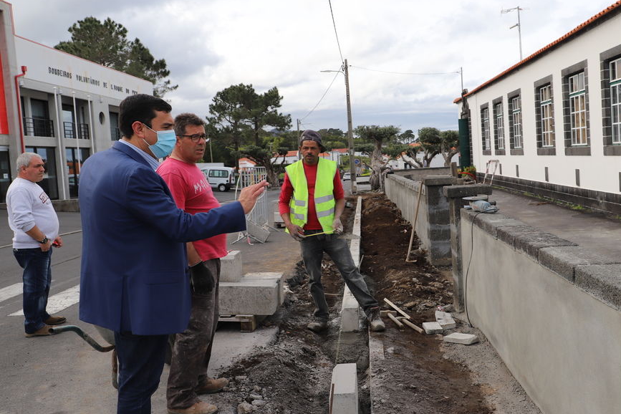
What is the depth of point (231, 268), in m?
5.87
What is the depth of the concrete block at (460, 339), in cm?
512.9
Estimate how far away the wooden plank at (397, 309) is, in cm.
615.0
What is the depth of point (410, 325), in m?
5.67
